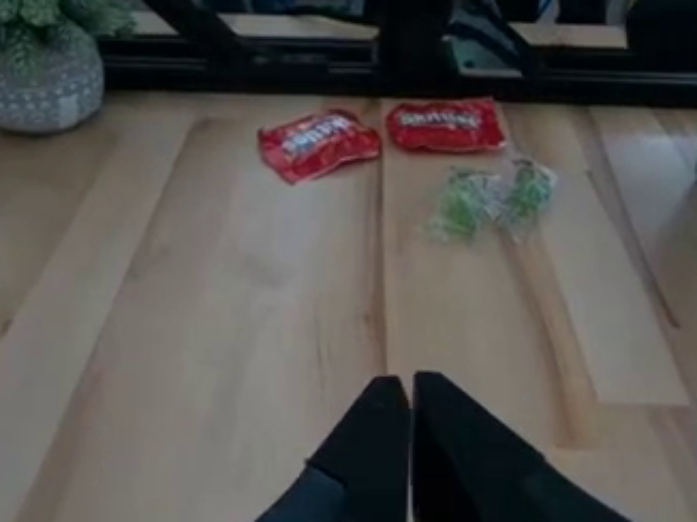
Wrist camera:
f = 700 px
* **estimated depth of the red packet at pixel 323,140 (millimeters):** 467
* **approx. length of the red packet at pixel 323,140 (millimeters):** 78
